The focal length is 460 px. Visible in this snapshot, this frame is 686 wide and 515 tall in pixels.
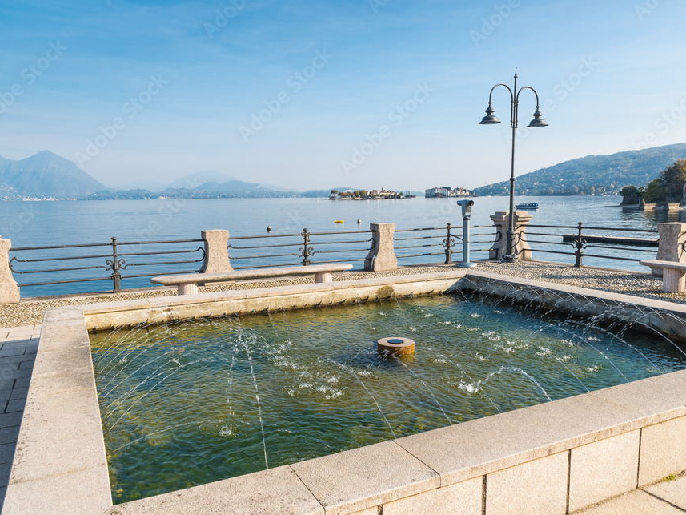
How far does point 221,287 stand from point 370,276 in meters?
3.76

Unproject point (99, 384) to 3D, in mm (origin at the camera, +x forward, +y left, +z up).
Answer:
(5292, 2849, -1481)

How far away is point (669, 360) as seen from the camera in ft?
19.6

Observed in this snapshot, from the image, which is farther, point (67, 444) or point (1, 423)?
point (1, 423)

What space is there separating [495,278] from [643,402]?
6.20 m

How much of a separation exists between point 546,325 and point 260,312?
4805mm

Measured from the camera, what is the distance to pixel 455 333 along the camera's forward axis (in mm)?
7129

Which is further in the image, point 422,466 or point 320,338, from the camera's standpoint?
point 320,338

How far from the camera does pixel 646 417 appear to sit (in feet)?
9.85

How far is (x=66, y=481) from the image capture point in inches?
99.3

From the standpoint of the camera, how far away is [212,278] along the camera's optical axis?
8647 mm

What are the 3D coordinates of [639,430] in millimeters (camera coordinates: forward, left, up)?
(3007, -1916, -1118)

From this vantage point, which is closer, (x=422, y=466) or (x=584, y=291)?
(x=422, y=466)

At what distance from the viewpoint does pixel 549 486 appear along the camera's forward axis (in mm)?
2723

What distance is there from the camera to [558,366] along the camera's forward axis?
5.78 metres

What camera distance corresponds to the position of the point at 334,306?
870cm

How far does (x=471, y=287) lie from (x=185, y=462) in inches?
291

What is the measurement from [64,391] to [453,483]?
325 cm

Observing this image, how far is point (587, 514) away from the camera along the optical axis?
2784 millimetres

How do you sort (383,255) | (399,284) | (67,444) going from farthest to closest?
(383,255), (399,284), (67,444)

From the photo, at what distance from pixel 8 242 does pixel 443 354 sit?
914 centimetres

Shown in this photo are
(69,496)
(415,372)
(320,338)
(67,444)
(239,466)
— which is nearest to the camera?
(69,496)

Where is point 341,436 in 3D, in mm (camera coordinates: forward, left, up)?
(4091, 17, -1594)
